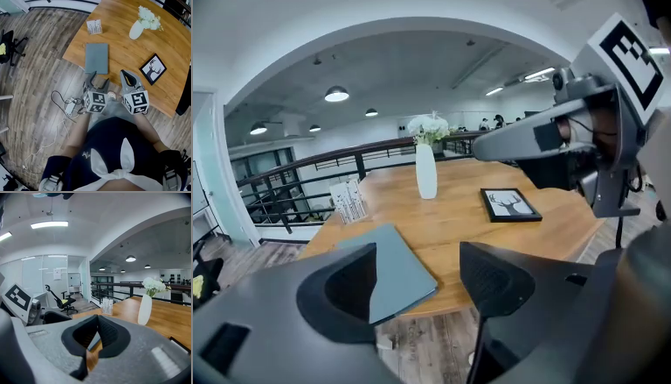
direct distance pixel (454,218)–the notebook at (397,270):
217 mm
the notebook at (397,270) depth (from camera):
233 mm
distance camera to pixel (423,176):
476 mm
dist pixel (362,135) to pixel (399,216):
6225 mm
extra camera distance pixel (362,135) compared to pixel (454,218):
4799 mm
